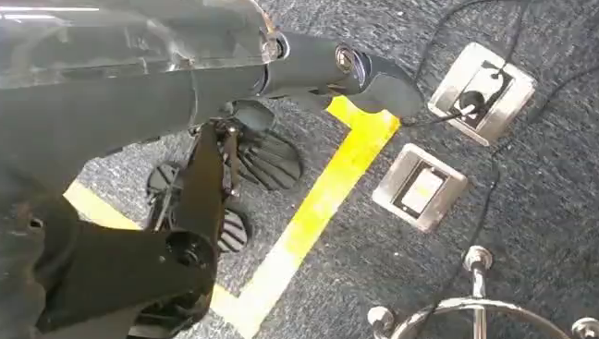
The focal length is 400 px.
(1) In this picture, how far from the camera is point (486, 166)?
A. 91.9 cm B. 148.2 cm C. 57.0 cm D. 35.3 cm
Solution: C
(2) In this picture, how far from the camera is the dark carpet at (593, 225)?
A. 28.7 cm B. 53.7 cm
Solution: B
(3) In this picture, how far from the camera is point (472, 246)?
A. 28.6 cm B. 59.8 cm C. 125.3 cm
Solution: B
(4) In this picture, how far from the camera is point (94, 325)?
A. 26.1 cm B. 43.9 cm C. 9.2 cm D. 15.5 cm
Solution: A
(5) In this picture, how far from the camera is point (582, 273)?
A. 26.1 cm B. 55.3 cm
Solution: B
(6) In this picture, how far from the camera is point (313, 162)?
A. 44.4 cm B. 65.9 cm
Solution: B
